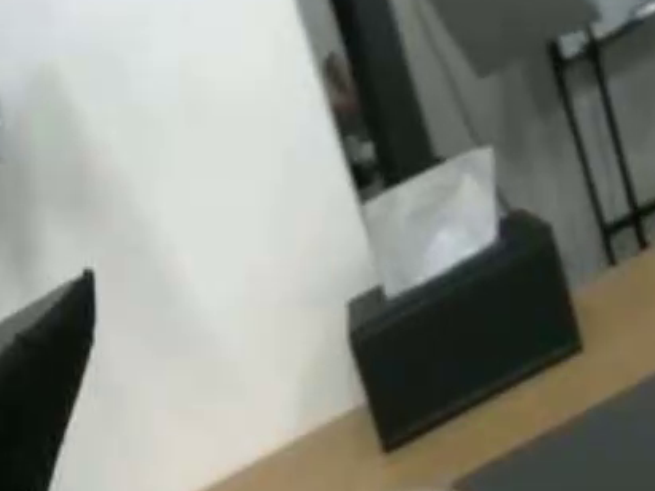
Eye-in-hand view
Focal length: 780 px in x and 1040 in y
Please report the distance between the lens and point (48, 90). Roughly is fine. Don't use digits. Eighty-four centimetres
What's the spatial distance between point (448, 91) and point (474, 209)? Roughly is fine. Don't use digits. Two hundred ten centimetres
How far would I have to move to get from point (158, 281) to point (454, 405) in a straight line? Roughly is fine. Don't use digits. Thirty-five centimetres
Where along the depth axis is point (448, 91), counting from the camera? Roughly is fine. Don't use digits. Two hundred seventy-nine centimetres
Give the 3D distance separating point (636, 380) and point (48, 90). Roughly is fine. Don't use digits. Sixty-two centimetres
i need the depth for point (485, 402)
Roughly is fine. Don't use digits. Sixty-nine centimetres
